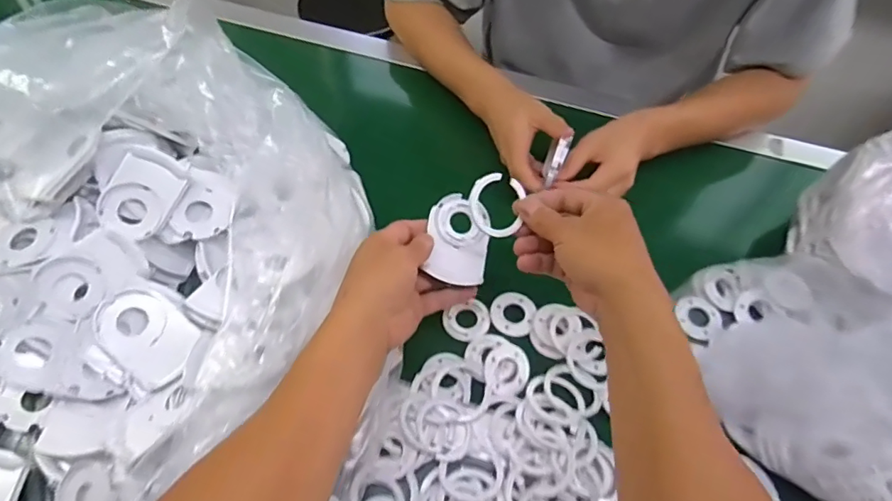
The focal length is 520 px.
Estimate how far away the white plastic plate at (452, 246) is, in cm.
46.6
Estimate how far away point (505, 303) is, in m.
0.49
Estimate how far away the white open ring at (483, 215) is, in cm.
41.9
